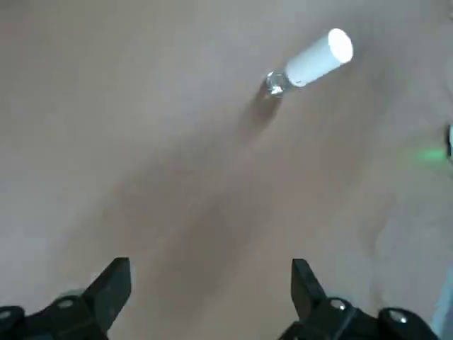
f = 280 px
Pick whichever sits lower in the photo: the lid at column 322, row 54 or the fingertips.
the fingertips
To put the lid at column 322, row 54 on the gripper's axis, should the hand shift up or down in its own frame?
up
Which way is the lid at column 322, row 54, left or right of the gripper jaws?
right
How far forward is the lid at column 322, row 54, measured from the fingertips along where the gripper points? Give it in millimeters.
343
